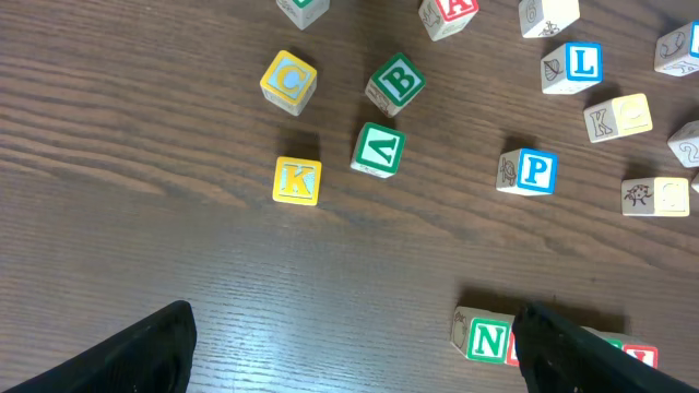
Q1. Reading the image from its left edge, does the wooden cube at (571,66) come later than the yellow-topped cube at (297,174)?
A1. yes

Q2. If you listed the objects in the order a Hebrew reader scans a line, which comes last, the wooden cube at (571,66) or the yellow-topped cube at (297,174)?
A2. the yellow-topped cube

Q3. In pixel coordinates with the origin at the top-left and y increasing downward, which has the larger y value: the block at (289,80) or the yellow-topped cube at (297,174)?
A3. the yellow-topped cube

